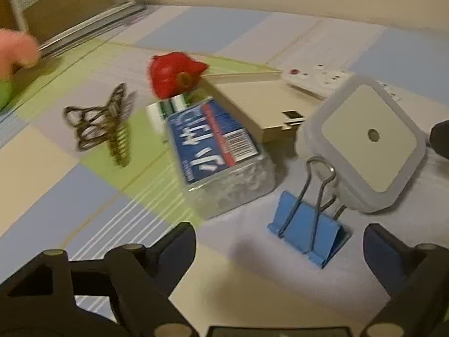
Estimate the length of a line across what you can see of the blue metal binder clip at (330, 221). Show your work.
Actual size ≈ 3.7 cm
Edge pixels: (298, 196), (349, 236)
Apparent size = sqrt((349 - 298)^2 + (236 - 196)^2) = 65 px
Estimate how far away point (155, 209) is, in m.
0.23
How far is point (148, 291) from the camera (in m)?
0.07
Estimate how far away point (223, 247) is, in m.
0.20
